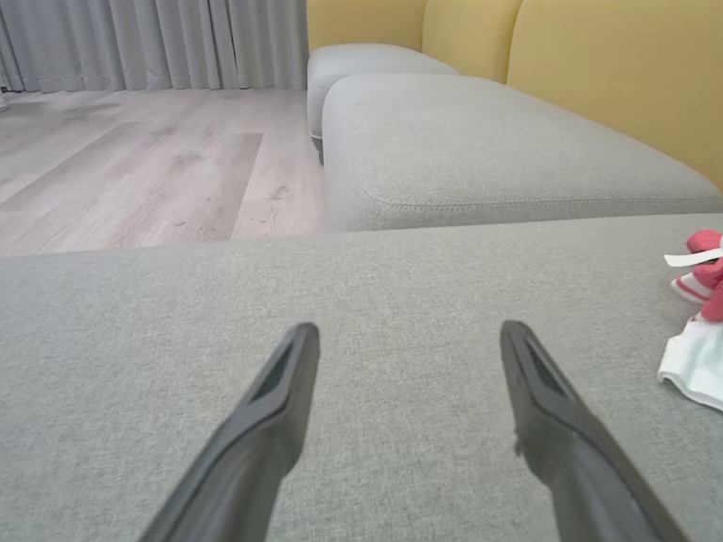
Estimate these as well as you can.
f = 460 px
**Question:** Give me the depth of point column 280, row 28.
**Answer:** The camera's distance to point column 280, row 28 comes out to 3.251m.

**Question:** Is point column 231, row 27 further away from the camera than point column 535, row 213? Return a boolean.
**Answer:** True

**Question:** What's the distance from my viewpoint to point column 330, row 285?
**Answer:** Measured from the camera, point column 330, row 285 is 0.309m away.

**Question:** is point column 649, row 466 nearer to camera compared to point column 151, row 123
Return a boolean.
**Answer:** True

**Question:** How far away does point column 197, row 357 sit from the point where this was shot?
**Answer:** Measured from the camera, point column 197, row 357 is 0.246m away.

